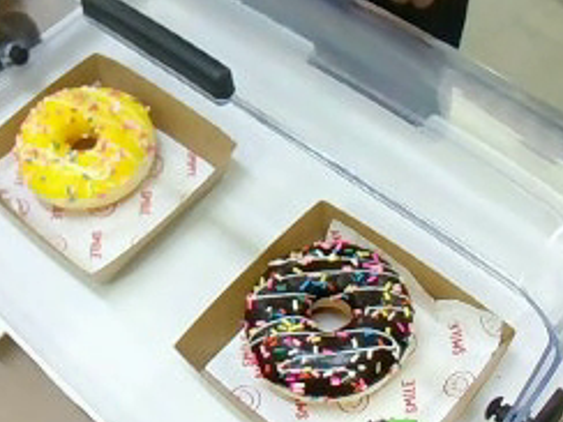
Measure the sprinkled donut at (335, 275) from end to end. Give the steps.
True size ≈ 9.0 cm
Edge pixels: (255, 355), (405, 289)
Apparent size = √((405 − 255)² + (355 − 289)²) = 164 px
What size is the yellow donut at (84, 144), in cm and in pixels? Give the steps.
True size ≈ 9.1 cm
Edge pixels: (20, 163), (152, 130)
Apparent size = √((152 − 20)² + (163 − 130)²) = 136 px
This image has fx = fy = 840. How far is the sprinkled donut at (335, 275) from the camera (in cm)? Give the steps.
Distance = focal length × true size / apparent size = 840 × 9.0 / 164 = 46.1 cm
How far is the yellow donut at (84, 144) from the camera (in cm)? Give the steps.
Distance = focal length × true size / apparent size = 840 × 9.1 / 136 = 56.2 cm
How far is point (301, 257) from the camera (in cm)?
46.7
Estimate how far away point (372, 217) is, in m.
0.513
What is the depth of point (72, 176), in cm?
53.7
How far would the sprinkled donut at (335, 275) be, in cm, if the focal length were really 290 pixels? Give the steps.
Distance = focal length × true size / apparent size = 290 × 9.0 / 164 = 15.9 cm
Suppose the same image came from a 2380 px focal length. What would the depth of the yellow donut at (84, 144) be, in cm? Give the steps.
Distance = focal length × true size / apparent size = 2380 × 9.1 / 136 = 159.2 cm
